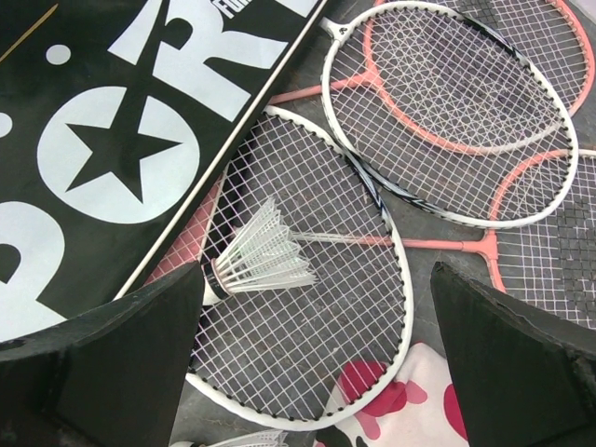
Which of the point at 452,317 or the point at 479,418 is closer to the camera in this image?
the point at 479,418

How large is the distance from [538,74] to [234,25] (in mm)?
281

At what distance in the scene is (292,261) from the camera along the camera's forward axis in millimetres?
243

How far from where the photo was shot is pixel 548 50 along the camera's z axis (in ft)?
1.276

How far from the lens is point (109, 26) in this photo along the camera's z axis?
296 mm

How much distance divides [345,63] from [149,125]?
178mm

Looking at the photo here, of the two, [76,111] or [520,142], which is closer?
[76,111]

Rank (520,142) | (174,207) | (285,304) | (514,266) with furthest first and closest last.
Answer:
(520,142) → (514,266) → (285,304) → (174,207)

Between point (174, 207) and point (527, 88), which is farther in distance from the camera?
point (527, 88)

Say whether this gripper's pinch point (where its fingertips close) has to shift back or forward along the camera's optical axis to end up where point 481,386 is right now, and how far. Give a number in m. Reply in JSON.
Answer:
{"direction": "back", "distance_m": 0.049}

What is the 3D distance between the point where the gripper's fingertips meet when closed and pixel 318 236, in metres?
0.165

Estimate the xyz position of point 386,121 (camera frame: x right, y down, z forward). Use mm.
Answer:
(77, -88, 343)

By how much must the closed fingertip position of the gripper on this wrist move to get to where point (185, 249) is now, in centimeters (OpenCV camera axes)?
(-8.4, 0.0, 13.3)

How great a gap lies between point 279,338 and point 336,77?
0.224 m

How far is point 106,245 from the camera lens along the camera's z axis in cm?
25.9

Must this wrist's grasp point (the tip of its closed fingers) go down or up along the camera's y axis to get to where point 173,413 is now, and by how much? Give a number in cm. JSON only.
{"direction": "down", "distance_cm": 3.9}

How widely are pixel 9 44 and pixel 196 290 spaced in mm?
263

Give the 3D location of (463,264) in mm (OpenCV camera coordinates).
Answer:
(138, 34, 326)

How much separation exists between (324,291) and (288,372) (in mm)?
63

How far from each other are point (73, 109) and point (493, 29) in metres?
0.381

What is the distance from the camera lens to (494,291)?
0.107 meters

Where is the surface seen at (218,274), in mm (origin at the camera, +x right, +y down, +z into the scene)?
(-50, 32, 257)

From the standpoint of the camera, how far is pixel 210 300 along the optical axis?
0.264 metres

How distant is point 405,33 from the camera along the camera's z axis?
371 mm

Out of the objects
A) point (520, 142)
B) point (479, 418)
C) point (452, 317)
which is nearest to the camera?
point (479, 418)

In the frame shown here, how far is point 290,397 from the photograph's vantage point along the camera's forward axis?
0.283m

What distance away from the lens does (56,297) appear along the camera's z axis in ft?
0.815
